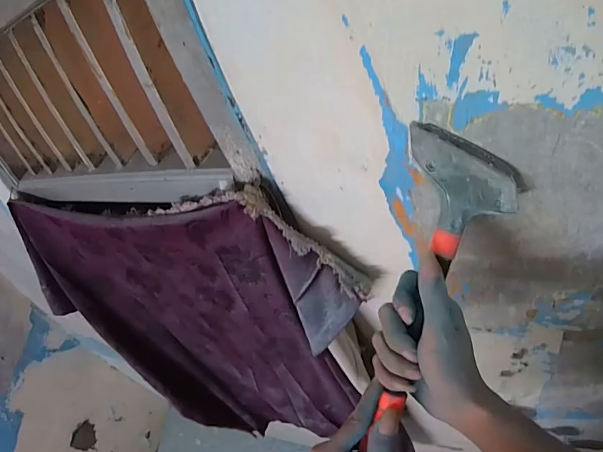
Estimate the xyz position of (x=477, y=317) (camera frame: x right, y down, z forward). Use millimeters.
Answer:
(222, 119, 525)

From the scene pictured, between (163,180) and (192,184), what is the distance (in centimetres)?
5.1

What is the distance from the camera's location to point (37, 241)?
0.816 metres

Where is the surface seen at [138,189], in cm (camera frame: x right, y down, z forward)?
(-22.1, -4.6, 56.1)

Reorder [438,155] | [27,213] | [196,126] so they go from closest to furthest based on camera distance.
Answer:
[438,155]
[196,126]
[27,213]

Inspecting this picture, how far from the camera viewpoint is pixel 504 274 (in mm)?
436

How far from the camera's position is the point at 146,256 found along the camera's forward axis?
0.674 metres

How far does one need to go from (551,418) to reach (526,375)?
277 millimetres

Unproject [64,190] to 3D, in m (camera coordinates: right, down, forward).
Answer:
(-0.404, -0.056, 0.663)

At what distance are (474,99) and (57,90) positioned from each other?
51.8 cm

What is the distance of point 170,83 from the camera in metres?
0.431

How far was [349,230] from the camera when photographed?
18.17 inches

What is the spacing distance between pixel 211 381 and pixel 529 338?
3.064 feet

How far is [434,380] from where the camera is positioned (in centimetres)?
30.5

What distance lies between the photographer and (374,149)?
0.355 metres

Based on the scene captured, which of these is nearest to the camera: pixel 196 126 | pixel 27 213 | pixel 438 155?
pixel 438 155

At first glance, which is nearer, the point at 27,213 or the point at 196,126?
the point at 196,126

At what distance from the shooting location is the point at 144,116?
0.513 meters

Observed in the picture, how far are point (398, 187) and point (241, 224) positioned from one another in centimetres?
19.0

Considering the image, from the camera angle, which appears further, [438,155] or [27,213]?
[27,213]

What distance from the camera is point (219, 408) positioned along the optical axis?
124.8 centimetres

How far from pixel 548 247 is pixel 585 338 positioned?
0.740 feet
